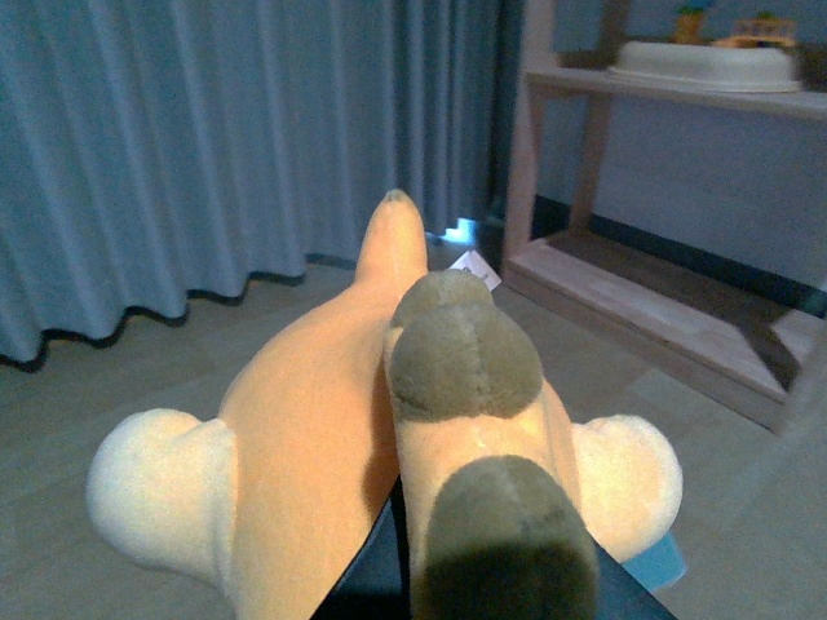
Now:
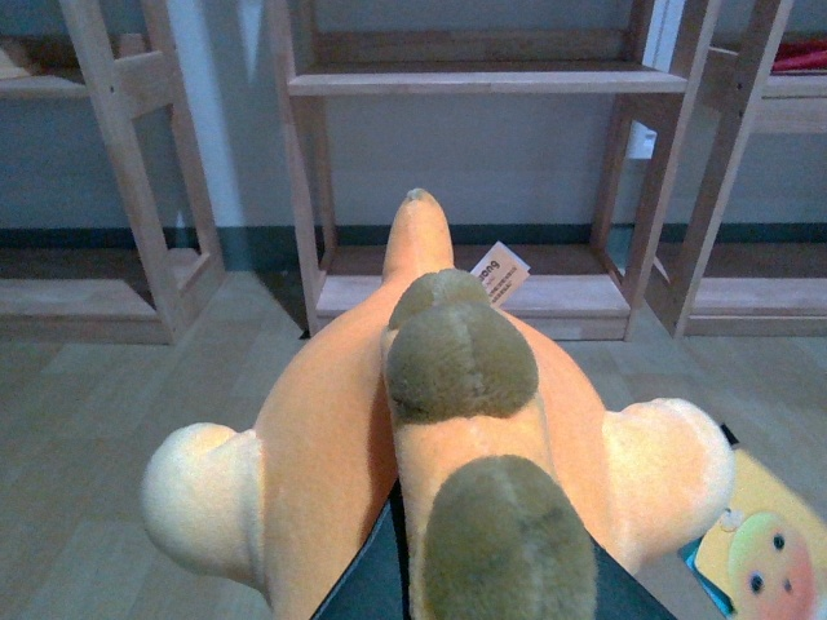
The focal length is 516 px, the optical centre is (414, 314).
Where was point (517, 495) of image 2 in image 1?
on the gripper
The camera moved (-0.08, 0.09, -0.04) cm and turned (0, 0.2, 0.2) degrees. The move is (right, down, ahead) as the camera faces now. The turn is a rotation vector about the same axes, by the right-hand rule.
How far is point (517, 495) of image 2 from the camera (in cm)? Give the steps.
Same point in image 1: it moves with the camera, so can't triangulate
Depth ≈ 6.4 cm
